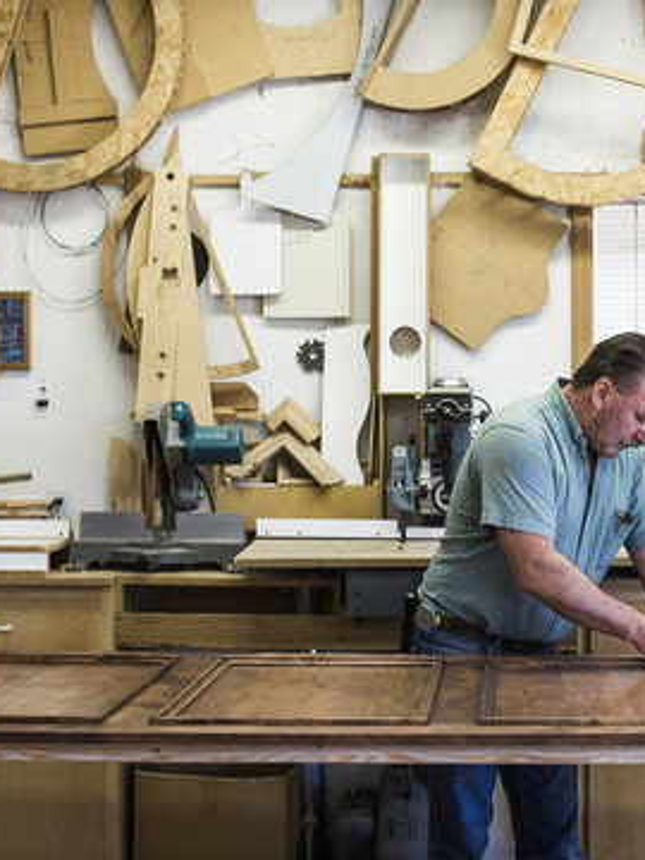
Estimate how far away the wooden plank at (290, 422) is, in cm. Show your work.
Opposite edges: (266, 414), (322, 434)
Real span: about 19.7 cm
Apparent span = sqrt((322 - 266)^2 + (434 - 414)^2) = 59 px
Focal length: about 1030 px
Distance from the camera = focal length * real span / apparent span = 1030 * 19.7 / 59 = 343.9 cm
